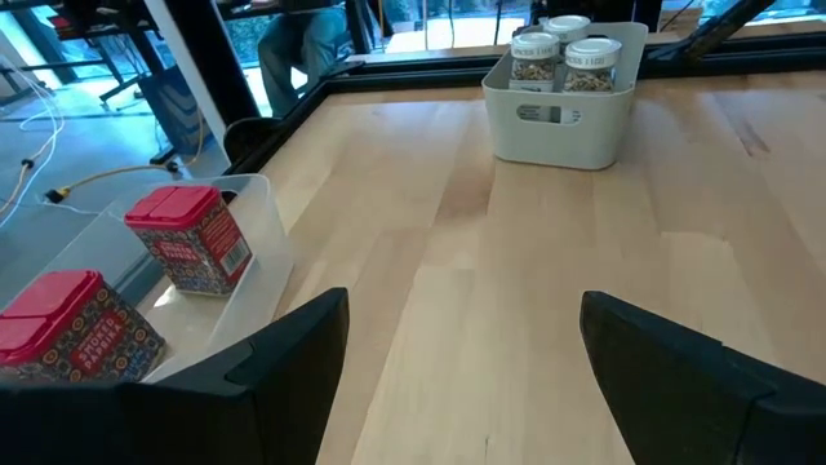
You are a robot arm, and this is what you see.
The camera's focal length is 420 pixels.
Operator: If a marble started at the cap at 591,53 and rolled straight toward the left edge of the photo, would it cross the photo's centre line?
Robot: Yes.
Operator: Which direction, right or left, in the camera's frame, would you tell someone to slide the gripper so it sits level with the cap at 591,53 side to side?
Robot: Right.
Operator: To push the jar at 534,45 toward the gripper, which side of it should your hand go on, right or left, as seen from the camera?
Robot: Right.
